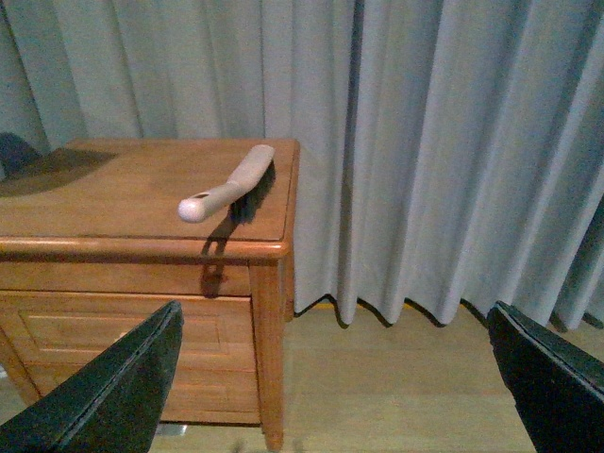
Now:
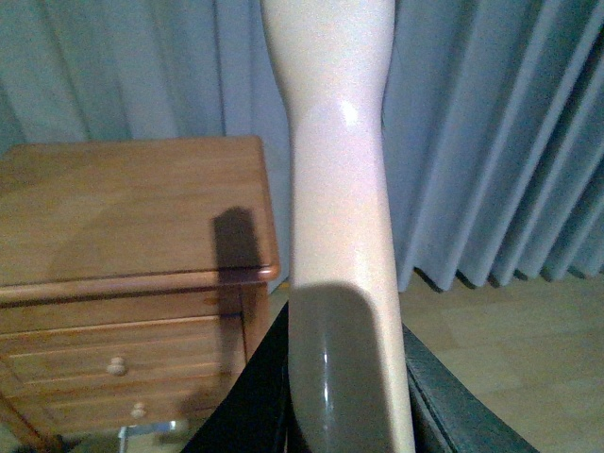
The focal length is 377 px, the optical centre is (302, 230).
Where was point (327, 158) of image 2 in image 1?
moved
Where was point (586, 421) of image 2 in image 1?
out of view
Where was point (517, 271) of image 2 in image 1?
[588, 315]
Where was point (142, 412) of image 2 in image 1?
hidden
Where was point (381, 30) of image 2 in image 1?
moved
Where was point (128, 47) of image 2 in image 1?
[181, 50]
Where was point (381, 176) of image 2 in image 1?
moved
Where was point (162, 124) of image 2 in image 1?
[206, 124]
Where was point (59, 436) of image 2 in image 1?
hidden
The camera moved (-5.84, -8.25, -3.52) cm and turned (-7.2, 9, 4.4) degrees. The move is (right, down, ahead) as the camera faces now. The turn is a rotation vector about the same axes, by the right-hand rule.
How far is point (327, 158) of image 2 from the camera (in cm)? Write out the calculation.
Same point in image 1: it moved, so can't triangulate
Depth by eye ~ 8.3 cm
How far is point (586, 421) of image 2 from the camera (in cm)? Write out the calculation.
Same point in image 1: out of view, so can't triangulate
Depth by eye ~ 83.4 cm
